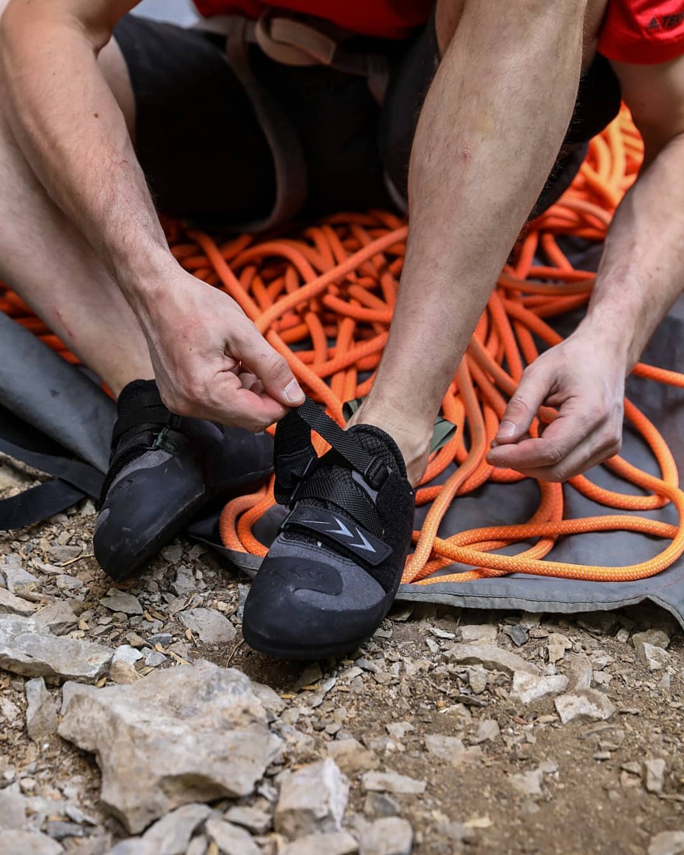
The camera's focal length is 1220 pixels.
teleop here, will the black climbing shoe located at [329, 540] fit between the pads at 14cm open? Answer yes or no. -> Yes
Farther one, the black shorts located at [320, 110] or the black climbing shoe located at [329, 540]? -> the black shorts
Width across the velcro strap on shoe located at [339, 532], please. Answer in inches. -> 0.8in, roughly.
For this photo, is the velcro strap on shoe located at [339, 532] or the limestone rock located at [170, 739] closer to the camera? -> The limestone rock sits closer.
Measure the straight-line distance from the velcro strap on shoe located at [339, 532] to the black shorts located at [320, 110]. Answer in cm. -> ~52.9cm
